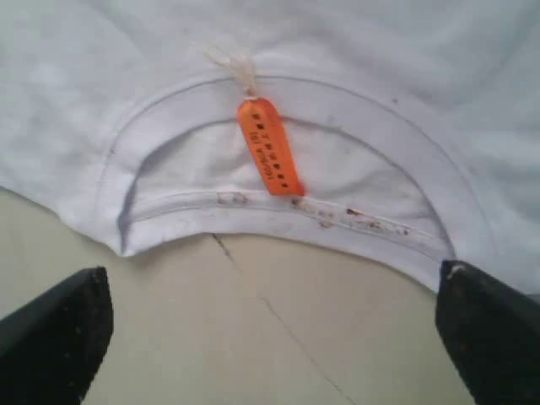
[INFO] TCP vertical move in camera frame for the thin dark scratch seen at (265, 301): down
[INFO] tool tip to the T-shirt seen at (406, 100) (mm): 100
[INFO] TCP lateral offset to the thin dark scratch seen at (265, 301) (mm): 4 to the left
[INFO] end effector to the orange neck tag axial (mm): 80
[INFO] the orange neck tag alignment move from the tool axis (mm): 4 to the left; 29 up
